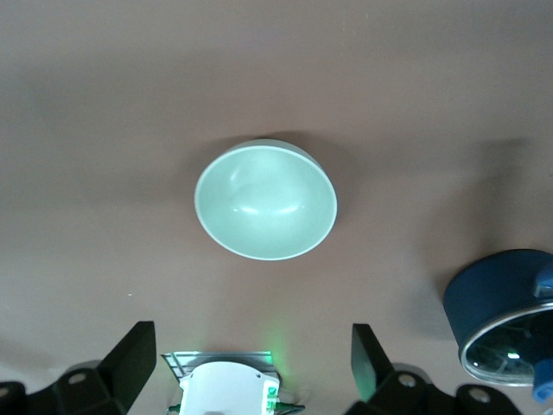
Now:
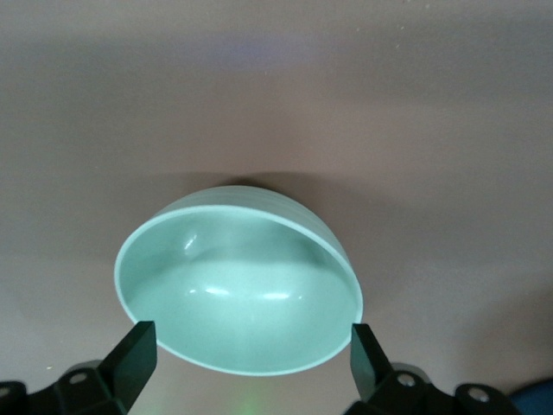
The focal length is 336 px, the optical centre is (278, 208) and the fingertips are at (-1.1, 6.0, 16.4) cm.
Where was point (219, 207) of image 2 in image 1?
[251, 148]
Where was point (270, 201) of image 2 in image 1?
[281, 143]
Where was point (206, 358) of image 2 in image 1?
[247, 251]
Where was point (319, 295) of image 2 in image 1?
[313, 206]
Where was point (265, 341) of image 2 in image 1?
[282, 238]
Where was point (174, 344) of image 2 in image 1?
[229, 244]
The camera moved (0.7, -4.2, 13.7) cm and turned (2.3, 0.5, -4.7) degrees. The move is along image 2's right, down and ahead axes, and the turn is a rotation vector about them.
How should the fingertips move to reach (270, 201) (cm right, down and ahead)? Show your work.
In image 1: (281, 143)
Lens distortion: small
With the camera's turn undone = (281, 143) rotated by (-2.3, -0.5, 4.7) degrees = (283, 157)
Parallax in y = 157 - 201 = -44 px
Pixels from centre = 157 - 208 = -51 px
Depth = (focal length × move down - pixels from centre × move ahead) / parallax = (336 × (-4.2) - (-51) × 13.7) / (-44) = (-1411.2 - (-698.7)) / (-44) = -712.5 / (-44) = 16.2 cm
Right of the camera = (x - centre x) × depth / focal length = (270 - 278) × 16.2 / 336 = -0.4 cm
Down from the camera = (y - centre y) × depth / focal length = (201 - 208) × 16.2 / 336 = -0.3 cm
Offset = (right, down, depth) - fingertips = (-0.4, -0.3, 16.2) - (-1.1, 6.0, 16.4) = (0.7, -6.3, -0.2) cm
Between the fingers? no
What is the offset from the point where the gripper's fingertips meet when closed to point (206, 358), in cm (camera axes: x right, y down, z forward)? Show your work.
In image 1: (247, 251)
Lens distortion: small
With the camera's turn undone = (247, 251) rotated by (-2.3, -0.5, 4.7) degrees = (240, 262)
Parallax in y = 262 - 358 = -96 px
Pixels from centre = 262 - 208 = 54 px
Depth = (focal length × move down - pixels from centre × move ahead) / parallax = (336 × (-4.2) - 54 × 13.7) / (-96) = (-1411.2 - 739.8) / (-96) = -2151 / (-96) = 22.4 cm
Right of the camera = (x - centre x) × depth / focal length = (206 - 278) × 22.4 / 336 = -4.8 cm
Down from the camera = (y - centre y) × depth / focal length = (358 - 208) × 22.4 / 336 = 10.0 cm
Offset = (right, down, depth) - fingertips = (-4.8, 10.0, 22.4) - (-1.1, 6.0, 16.4) = (-3.7, 4.0, 6.0) cm
Between the fingers? no
